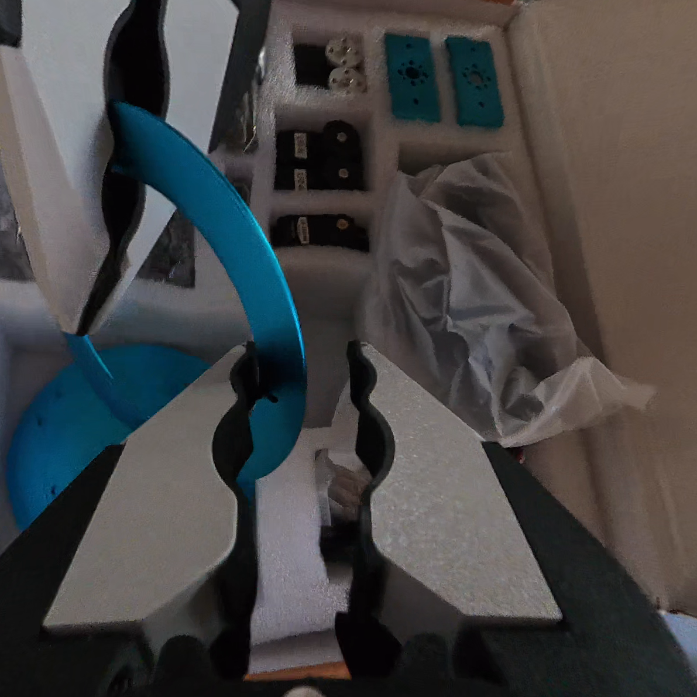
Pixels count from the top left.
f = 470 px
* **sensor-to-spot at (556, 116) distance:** 27 cm
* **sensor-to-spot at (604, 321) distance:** 23 cm
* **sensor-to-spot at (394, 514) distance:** 8 cm
